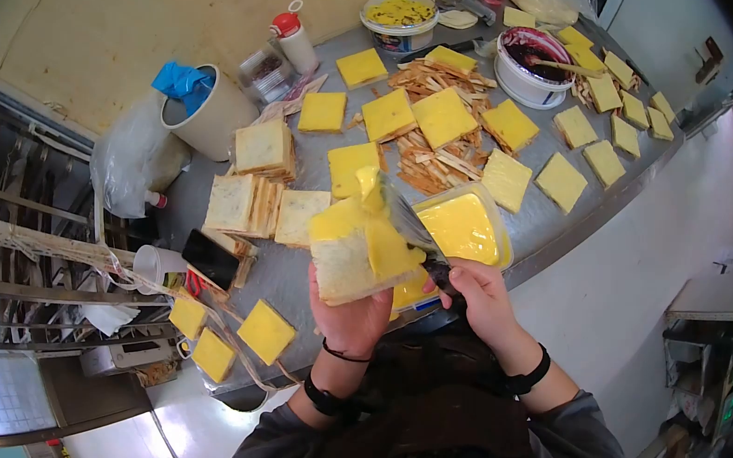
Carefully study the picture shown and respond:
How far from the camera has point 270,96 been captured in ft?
2.264

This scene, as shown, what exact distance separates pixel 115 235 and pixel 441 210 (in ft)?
2.851

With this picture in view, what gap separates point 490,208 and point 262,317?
1.668ft

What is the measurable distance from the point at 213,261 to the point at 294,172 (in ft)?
1.709

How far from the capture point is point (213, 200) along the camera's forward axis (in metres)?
0.514

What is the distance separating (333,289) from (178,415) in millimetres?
1997

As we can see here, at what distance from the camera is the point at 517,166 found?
535 millimetres

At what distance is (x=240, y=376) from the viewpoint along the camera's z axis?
56.0 centimetres

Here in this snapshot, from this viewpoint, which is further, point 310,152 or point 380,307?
point 310,152

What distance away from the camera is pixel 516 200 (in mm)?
530

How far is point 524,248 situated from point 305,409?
50.0 centimetres

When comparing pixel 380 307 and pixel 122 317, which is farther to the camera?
pixel 122 317

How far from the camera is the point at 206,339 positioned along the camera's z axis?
1.881 feet

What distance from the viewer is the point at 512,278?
20.35 inches

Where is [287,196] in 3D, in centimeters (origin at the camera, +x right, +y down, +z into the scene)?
(-15.9, -6.7, 56.3)

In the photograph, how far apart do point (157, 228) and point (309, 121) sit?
0.556 meters

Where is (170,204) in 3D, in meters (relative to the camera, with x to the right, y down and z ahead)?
(-0.570, -0.077, 0.690)

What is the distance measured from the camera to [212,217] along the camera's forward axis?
0.509 metres

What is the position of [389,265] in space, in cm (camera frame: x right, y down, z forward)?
(2.3, 3.6, 27.4)

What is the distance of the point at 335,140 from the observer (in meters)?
0.643
